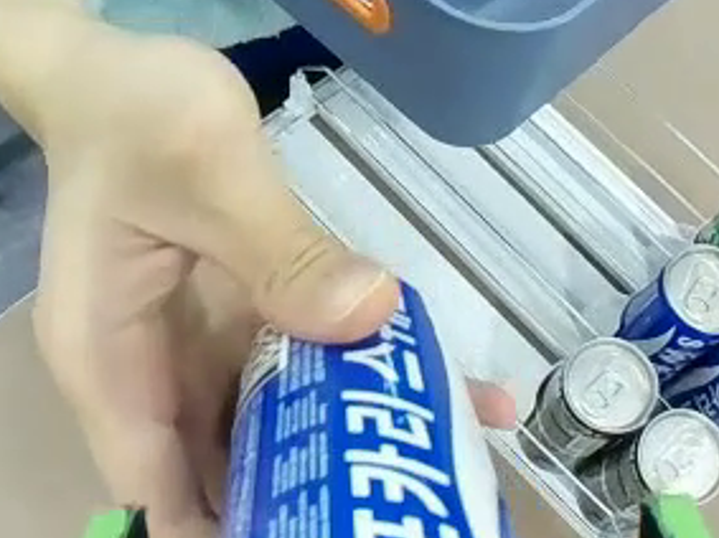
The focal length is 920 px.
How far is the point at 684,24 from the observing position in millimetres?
716

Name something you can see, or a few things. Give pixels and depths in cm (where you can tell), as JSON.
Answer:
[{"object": "Pocari can", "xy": [374, 531]}, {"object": "blue bin", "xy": [458, 46], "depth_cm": 33.2}, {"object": "dispenser", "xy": [433, 183], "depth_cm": 63.2}]

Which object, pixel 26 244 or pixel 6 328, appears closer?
pixel 6 328

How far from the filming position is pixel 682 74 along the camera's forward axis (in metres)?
0.694

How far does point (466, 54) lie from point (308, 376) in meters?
0.187

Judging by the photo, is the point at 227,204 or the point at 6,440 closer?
the point at 227,204

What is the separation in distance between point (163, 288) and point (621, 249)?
1.497 feet

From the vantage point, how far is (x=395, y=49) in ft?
1.204

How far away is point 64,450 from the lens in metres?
0.547

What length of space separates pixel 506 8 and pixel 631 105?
0.297 metres

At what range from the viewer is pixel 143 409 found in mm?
227

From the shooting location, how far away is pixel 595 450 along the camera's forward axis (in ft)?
1.603

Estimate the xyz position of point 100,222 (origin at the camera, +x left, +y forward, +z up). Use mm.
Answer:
(64, 220, 11)

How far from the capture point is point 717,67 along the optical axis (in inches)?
27.64

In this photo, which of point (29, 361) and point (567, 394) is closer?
point (567, 394)

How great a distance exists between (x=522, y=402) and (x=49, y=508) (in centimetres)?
30.5

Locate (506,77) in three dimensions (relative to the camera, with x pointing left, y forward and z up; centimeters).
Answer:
(-5.6, 34.2, 7.3)

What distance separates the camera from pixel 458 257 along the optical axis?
24.16 inches
